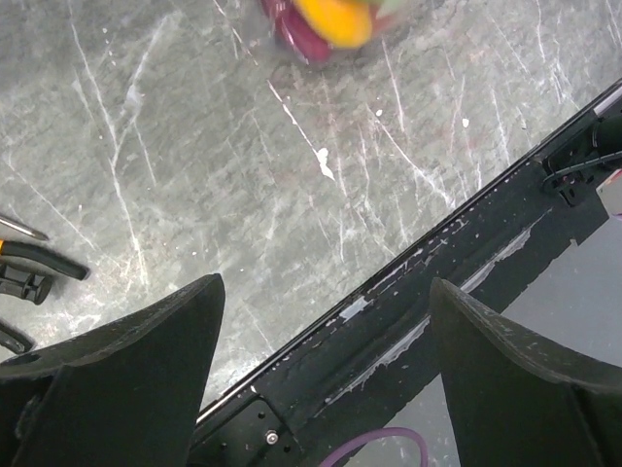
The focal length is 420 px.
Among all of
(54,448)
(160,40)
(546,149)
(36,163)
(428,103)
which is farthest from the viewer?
(546,149)

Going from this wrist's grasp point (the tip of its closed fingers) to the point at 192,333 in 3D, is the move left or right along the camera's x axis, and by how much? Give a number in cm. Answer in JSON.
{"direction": "left", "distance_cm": 3.9}

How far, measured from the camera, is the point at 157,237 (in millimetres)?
377

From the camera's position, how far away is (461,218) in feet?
1.481

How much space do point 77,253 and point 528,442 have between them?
0.373 metres

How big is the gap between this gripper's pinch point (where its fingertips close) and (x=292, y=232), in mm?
259

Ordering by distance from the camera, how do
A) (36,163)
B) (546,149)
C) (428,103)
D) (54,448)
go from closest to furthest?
(54,448) < (36,163) < (428,103) < (546,149)

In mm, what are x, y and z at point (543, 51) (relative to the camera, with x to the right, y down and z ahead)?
(292, -229, 501)

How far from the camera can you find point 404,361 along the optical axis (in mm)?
418

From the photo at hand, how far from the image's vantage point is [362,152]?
16.94 inches

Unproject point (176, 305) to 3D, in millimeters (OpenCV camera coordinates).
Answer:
(-35, 19, 112)

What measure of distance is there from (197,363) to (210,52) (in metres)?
0.350

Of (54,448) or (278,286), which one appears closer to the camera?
(54,448)

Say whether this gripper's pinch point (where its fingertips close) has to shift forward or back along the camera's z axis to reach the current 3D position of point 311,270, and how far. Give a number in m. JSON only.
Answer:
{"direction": "forward", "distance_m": 0.259}

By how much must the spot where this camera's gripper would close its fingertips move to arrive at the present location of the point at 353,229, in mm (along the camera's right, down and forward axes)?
(38, -23, 272)

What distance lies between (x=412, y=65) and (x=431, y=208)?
0.158 metres

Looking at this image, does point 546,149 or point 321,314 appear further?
point 546,149

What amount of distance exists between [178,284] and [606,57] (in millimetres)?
603

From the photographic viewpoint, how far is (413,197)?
441 mm

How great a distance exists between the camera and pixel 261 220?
1.312ft

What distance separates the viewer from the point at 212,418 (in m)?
0.373

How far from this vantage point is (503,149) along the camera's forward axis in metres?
0.474

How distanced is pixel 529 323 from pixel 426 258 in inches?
5.93

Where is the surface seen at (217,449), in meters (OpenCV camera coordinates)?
(-0.081, 0.188, 0.369)

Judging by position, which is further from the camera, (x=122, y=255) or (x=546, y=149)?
(x=546, y=149)

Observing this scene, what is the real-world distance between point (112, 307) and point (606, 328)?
1.812ft

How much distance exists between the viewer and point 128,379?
0.283ft
